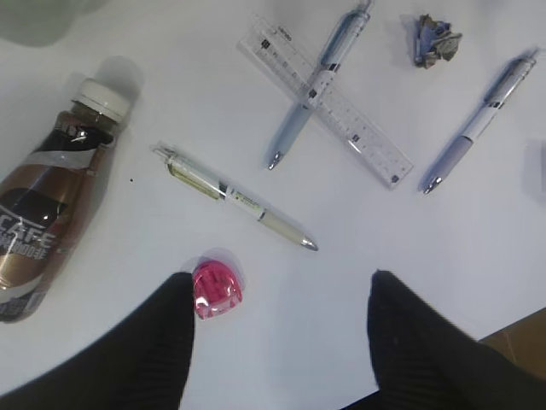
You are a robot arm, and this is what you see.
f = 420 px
how much the gripper must go left-right, up-down and front-back for touching the ruler near (328, 102)?
A) left 4 centimeters, up 2 centimeters, forward 23 centimeters
B) right 4 centimeters, up 2 centimeters, forward 23 centimeters
B
From the jaws, how far left or right is the coffee near (51, 222)?
A) right 14 centimeters
B) left 14 centimeters
B
Determine whether the pink pencil sharpener near (216, 289) is within 12 centimeters of the end-effector fingertips.
A) Yes
B) No
B
What's the fingertip-to-target distance if the target is the pen near (235, 196)?
A) 21 centimeters
B) 39 centimeters
A
